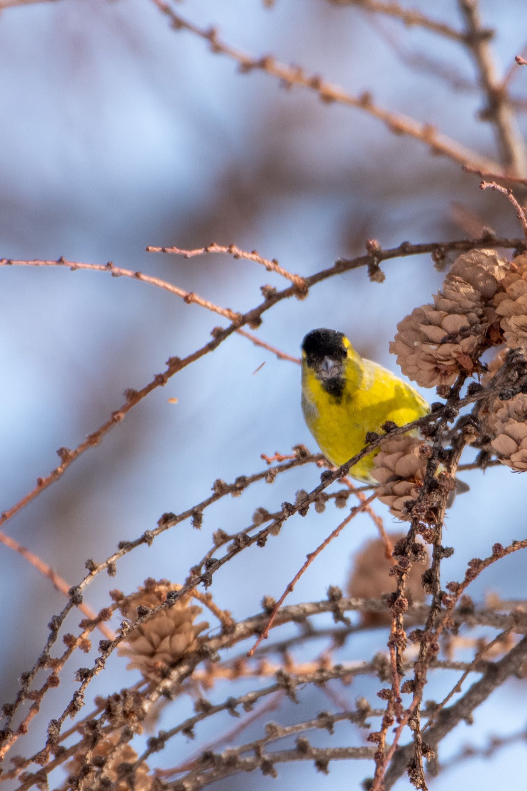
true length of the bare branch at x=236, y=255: 2.1 in
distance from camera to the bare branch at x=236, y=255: 16.1 in
